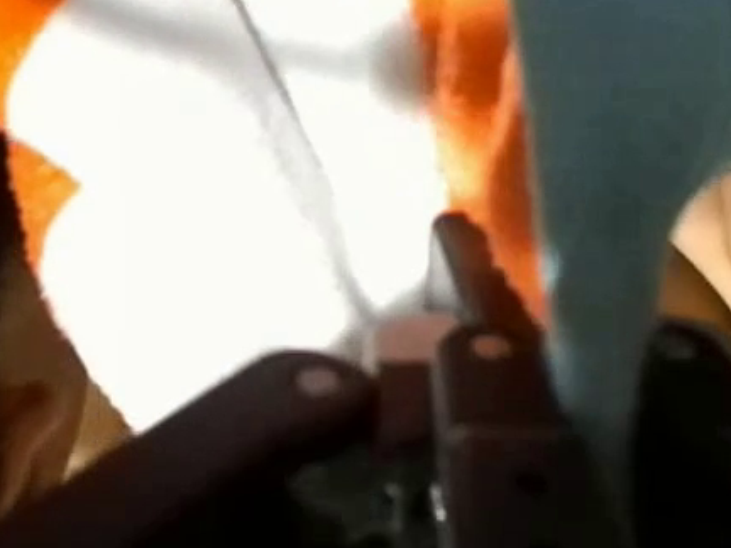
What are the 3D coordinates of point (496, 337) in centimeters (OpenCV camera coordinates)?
(1.4, 0.7, 13.2)

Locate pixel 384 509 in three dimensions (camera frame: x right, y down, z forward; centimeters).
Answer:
(0.2, 2.3, 12.6)

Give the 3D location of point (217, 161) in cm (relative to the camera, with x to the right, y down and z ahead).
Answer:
(-2.2, -1.7, 18.0)

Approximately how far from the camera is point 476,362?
128 millimetres

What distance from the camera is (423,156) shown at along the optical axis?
0.18m

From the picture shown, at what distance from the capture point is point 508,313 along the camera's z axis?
14.1 centimetres

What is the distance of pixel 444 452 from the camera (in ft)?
0.35

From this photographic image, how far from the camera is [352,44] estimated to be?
18.1cm

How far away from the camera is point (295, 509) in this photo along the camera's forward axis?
0.12 m

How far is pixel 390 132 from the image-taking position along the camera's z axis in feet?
0.59

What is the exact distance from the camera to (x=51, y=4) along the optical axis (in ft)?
0.59

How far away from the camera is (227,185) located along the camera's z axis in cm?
18.0
